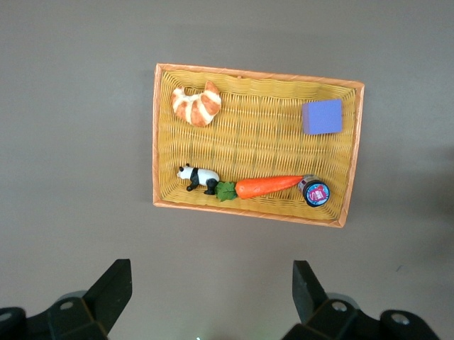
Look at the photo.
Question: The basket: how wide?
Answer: The basket is roughly 28.3 centimeters across.

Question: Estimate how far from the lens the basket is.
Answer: From the lens, the basket is about 59.6 centimeters away.

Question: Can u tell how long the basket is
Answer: The true length of the basket, not its pixel size, is 40.1 centimeters.

